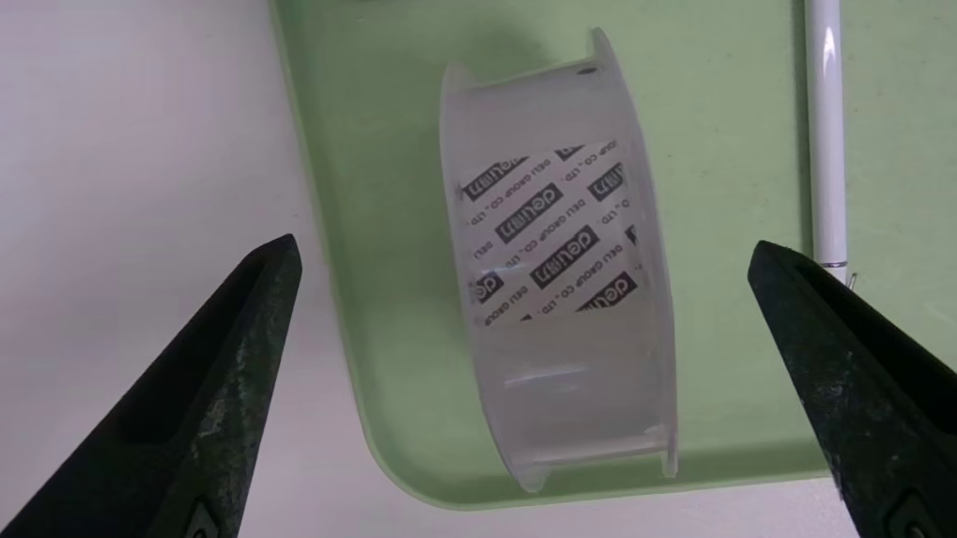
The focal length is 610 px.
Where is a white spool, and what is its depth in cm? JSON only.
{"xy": [560, 278], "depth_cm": 10.8}
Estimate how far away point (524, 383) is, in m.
0.115
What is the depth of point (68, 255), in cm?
23.7
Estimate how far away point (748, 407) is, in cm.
20.3
